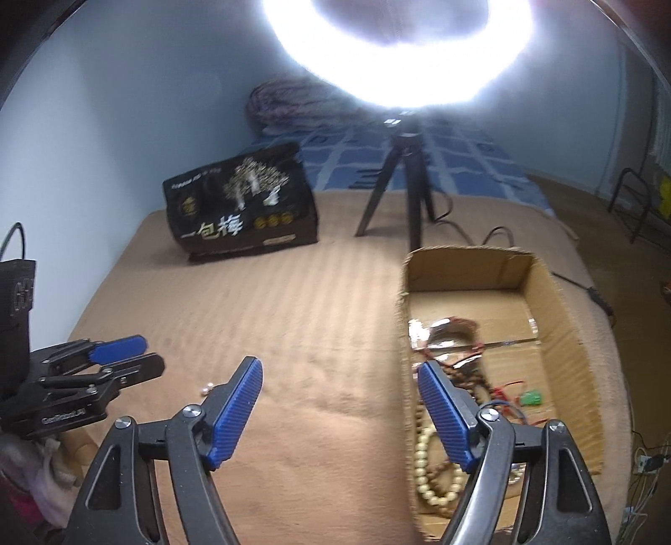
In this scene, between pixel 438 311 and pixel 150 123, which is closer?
pixel 438 311

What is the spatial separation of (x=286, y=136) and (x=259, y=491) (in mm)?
1101

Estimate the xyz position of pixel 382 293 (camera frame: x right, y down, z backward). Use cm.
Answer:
(5.4, 0.3, -30.9)

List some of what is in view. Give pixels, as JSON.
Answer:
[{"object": "dark bead string", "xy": [469, 377]}, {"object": "cardboard box", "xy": [562, 318]}, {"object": "cable", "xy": [498, 228]}]

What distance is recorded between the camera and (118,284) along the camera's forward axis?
398 mm

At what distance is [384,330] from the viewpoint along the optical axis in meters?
0.275

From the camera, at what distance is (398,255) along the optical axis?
0.350 metres

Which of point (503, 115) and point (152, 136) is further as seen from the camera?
point (503, 115)

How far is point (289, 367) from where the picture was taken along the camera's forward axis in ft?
0.850

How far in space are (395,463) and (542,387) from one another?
171mm

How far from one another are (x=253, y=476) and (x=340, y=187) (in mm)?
531

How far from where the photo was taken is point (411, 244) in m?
0.308

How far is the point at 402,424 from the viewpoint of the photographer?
205 millimetres

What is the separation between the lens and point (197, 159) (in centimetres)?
69.3

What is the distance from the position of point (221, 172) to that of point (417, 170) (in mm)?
265

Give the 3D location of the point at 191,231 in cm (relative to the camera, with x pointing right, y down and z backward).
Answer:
(-23.0, -9.4, -35.3)

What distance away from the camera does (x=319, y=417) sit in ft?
0.721

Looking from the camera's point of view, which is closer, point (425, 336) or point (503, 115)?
point (425, 336)
